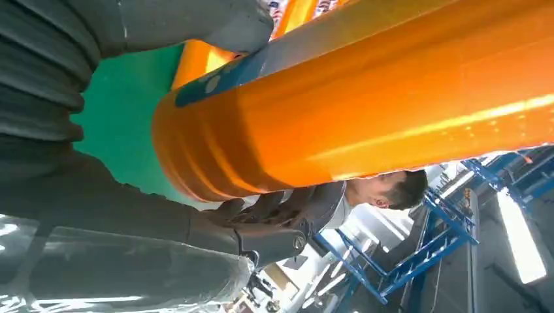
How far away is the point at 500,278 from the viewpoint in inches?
136.55

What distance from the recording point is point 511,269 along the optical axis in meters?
3.41

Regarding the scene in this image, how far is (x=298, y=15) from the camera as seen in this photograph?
0.946 feet

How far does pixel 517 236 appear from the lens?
114.57 inches
